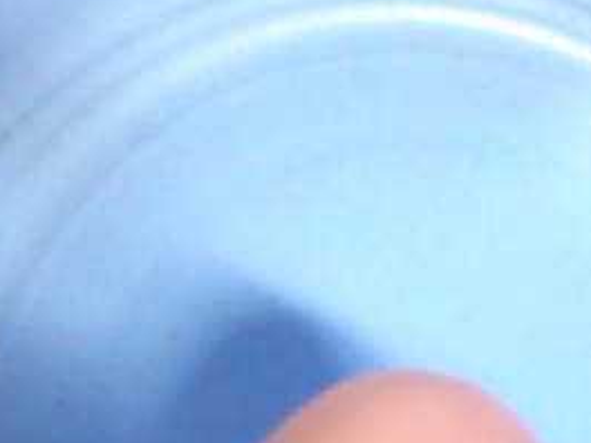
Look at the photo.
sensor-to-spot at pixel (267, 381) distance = 0.159 meters
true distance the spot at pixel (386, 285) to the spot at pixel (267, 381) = 0.025 meters
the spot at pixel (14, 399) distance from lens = 0.151 meters
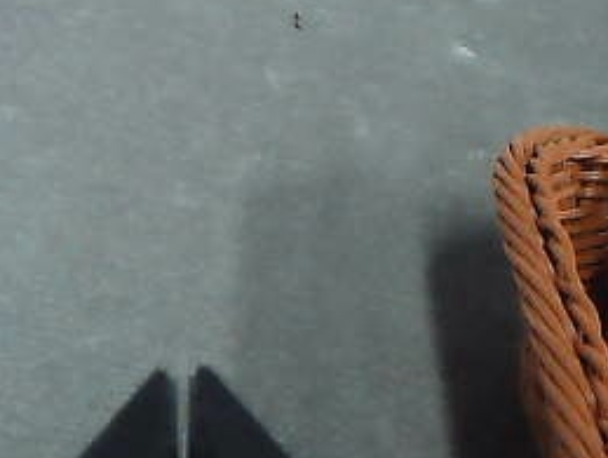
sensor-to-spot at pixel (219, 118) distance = 0.407 meters
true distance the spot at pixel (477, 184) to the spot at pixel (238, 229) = 0.109 meters
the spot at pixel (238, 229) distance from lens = 0.357 meters
